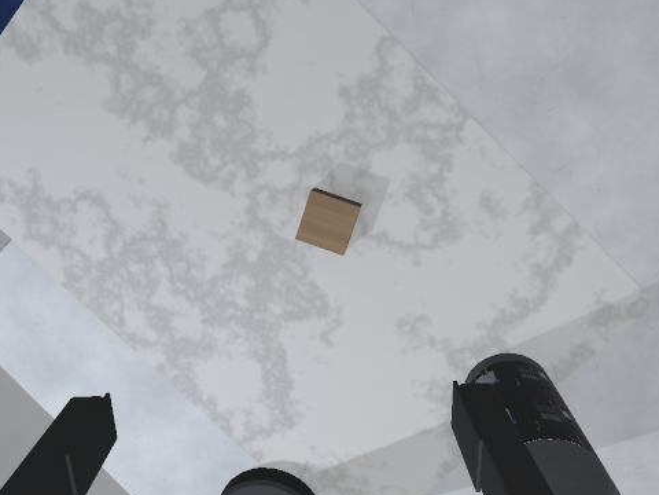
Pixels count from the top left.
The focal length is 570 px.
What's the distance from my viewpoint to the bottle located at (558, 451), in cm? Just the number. 29
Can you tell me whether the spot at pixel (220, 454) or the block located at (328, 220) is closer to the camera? block located at (328, 220)
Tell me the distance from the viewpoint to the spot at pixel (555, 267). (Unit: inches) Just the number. 16
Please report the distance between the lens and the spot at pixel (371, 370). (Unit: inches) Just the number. 17
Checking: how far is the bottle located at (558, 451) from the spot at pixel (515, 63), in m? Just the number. 0.25
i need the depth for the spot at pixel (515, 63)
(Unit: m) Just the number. 0.39
